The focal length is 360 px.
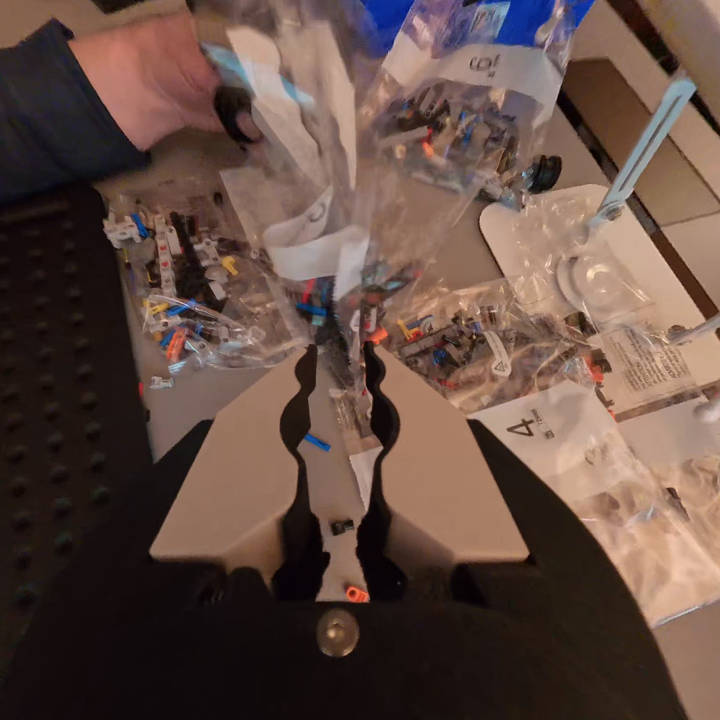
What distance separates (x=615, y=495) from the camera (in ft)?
0.872

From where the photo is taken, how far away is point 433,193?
37.4cm

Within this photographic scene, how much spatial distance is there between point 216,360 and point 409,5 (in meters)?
0.419

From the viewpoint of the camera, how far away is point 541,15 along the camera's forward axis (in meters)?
0.427

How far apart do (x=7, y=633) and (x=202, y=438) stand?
0.749 ft

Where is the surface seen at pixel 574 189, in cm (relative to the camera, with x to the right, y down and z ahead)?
(22.0, -17.4, 40.3)

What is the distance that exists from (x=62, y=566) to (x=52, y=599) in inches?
8.29

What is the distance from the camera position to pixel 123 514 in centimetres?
6.5

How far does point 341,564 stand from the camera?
9.26 inches

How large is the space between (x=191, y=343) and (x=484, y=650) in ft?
0.898

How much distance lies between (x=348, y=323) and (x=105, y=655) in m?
0.199

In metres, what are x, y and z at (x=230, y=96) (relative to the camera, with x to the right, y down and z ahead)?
(-0.082, -0.161, 0.230)

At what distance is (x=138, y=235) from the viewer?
0.947ft

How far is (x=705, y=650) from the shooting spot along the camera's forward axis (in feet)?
0.813

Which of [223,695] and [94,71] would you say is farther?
[94,71]

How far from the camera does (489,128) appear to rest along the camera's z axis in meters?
0.379

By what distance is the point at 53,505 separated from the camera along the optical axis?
206 millimetres

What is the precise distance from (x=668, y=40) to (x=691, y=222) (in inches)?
9.50

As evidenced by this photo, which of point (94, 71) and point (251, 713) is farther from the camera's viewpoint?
point (94, 71)

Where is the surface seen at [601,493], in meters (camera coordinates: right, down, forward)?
(0.173, 0.099, 0.265)
